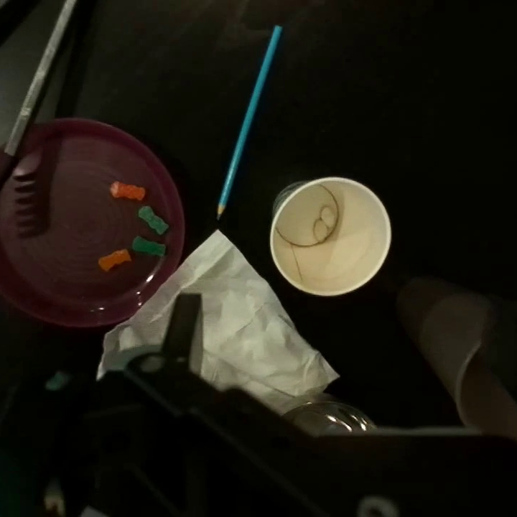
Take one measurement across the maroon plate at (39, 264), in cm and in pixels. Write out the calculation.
Real span ≈ 18.6 cm
Edges: (34, 317), (136, 140)
Span in pixels = √((136 − 34)² + (317 − 140)²) = 204 px
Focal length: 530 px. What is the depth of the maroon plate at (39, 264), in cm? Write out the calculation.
Distance from the camera = focal length × real span ÷ span in pixels = 530 × 18.6 ÷ 204 = 48.3 cm
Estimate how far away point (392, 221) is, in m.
0.501
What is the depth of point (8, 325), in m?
0.500
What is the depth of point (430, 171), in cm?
49.1
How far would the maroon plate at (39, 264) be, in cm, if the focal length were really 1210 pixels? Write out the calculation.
Distance from the camera = focal length × real span ÷ span in pixels = 1210 × 18.6 ÷ 204 = 110.3 cm
